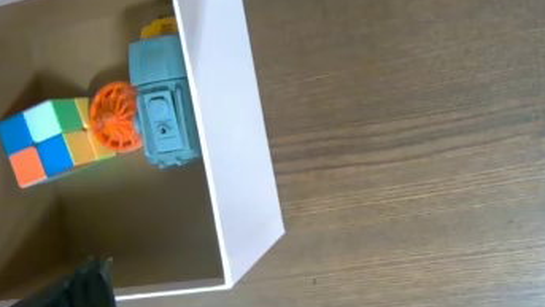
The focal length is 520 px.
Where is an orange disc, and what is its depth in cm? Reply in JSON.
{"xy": [115, 107], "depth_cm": 37.0}
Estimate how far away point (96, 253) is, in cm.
40.9
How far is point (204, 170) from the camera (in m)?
0.388
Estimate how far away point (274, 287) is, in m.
0.384
